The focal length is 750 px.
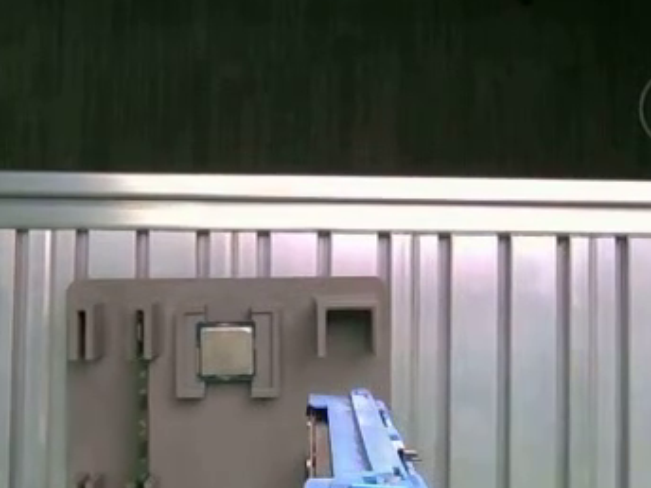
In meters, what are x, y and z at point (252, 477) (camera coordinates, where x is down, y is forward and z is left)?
(0.149, 0.477, 0.046)

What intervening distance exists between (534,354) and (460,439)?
0.244ft

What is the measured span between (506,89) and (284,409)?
1.001 meters

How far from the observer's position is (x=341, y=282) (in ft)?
1.591

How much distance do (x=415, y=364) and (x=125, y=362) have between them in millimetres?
187

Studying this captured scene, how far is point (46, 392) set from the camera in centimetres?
48.4

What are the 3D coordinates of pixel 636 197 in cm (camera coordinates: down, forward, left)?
(-3.1, 49.8, -20.7)

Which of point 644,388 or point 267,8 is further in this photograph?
point 267,8

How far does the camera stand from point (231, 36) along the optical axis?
1325 mm

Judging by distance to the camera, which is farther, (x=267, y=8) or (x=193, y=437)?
(x=267, y=8)

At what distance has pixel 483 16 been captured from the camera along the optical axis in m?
1.338

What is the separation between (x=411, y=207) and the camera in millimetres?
496

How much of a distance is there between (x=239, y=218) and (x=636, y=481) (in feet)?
1.032

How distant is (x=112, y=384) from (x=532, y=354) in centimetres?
27.4

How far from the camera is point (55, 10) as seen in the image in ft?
4.326

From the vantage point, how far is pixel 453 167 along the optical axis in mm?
1330

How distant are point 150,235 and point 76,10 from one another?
3.221ft

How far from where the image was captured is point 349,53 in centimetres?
133.0

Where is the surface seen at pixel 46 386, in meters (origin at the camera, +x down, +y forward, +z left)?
(0.093, 0.484, 0.181)

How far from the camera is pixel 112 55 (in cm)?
131.9

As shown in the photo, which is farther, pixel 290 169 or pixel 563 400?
pixel 290 169
